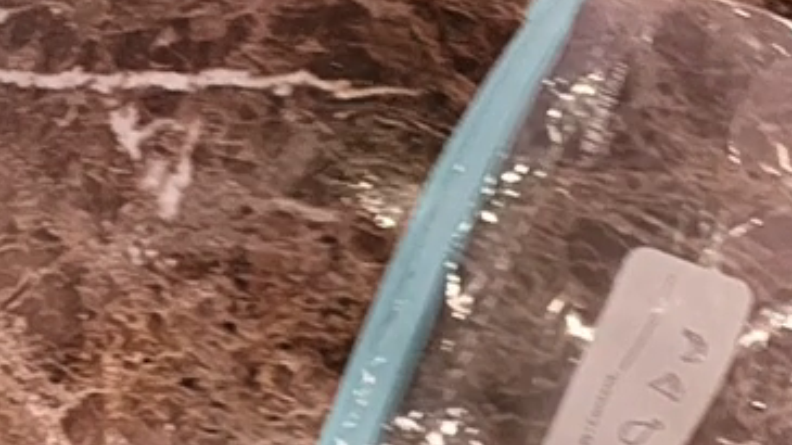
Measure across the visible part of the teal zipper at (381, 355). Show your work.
True span ≈ 1.4 cm
Edge pixels: (356, 345), (414, 370)
Span in pixels = √((414 − 356)² + (370 − 345)²) = 63 px
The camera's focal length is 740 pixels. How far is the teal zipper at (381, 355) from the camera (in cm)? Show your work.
Depth = focal length × true span / span in pixels = 740 × 1.4 / 63 = 16.4 cm
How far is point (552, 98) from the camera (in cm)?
16.5
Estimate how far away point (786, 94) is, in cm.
15.5
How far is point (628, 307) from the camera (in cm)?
15.3
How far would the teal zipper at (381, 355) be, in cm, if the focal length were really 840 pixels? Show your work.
Depth = focal length × true span / span in pixels = 840 × 1.4 / 63 = 18.7 cm
